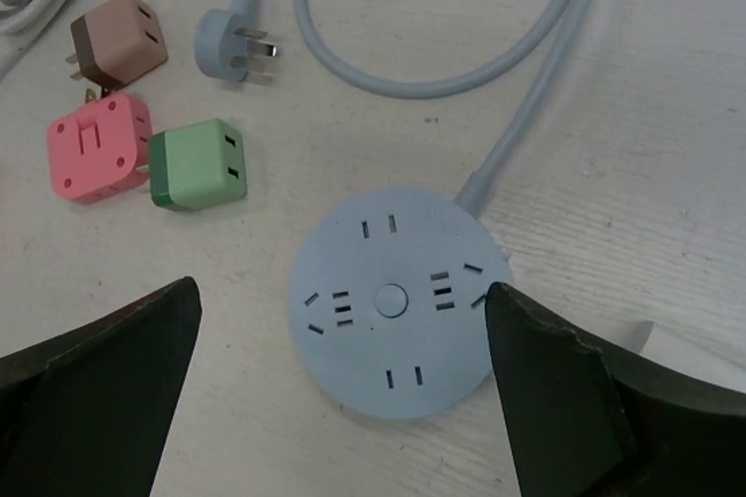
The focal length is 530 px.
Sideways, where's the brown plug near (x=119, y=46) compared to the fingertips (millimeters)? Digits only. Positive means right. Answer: -135
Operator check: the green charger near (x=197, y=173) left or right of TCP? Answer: left
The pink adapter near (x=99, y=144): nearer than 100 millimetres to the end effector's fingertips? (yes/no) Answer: no
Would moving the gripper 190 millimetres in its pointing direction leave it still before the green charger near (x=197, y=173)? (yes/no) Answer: no
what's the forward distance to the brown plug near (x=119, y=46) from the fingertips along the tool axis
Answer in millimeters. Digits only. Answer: 192
